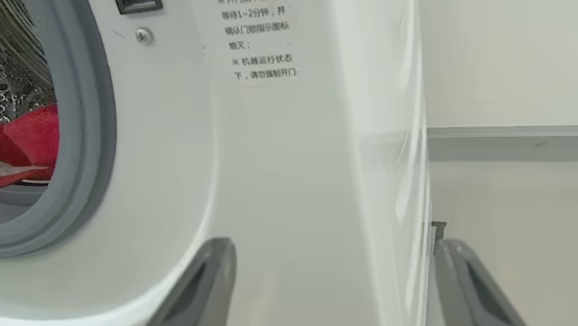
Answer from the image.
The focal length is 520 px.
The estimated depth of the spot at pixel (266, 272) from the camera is 11 in.
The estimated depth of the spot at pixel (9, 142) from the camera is 18 in.
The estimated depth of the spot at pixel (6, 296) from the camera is 15 in.
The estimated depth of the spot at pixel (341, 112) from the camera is 9 in.
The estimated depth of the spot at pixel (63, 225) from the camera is 13 in.
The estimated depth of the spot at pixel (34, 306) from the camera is 15 in.
